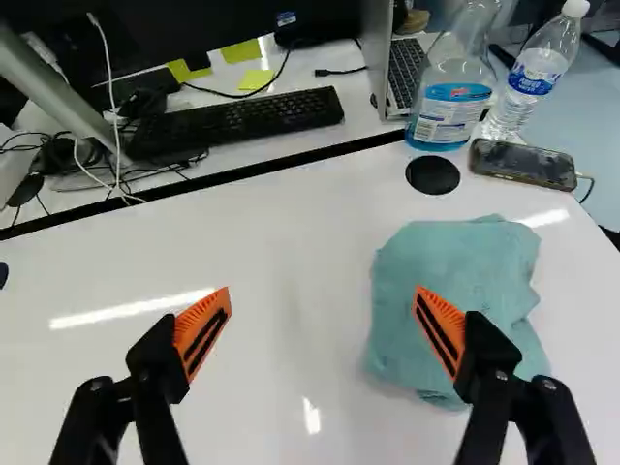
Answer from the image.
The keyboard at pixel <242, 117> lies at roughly 48 centimetres from the camera.
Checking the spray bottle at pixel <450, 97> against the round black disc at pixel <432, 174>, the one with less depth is the spray bottle.
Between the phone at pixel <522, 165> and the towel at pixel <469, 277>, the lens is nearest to the towel.
